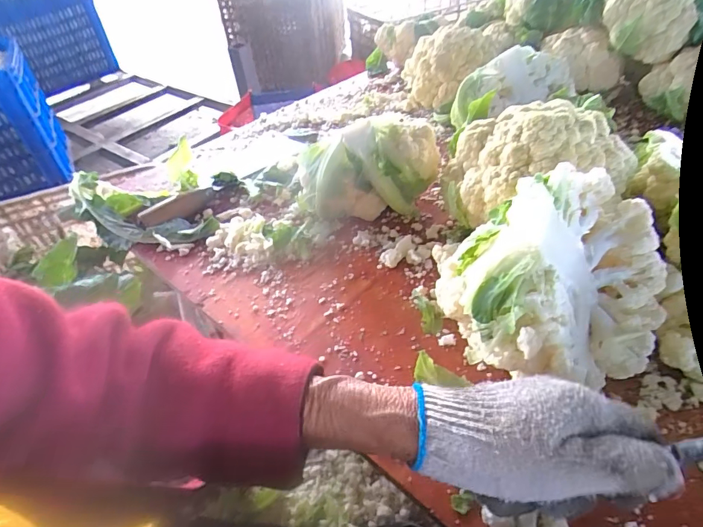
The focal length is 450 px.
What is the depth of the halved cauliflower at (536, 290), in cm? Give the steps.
Edge pixels: (436, 280), (665, 280)
Physical size ≈ 17.1 cm
Size in the image = 665 - 436 = 229 px
Distance from the camera = focal length * physical size / size in the image = 450 * 17.1 / 229 = 33.6 cm
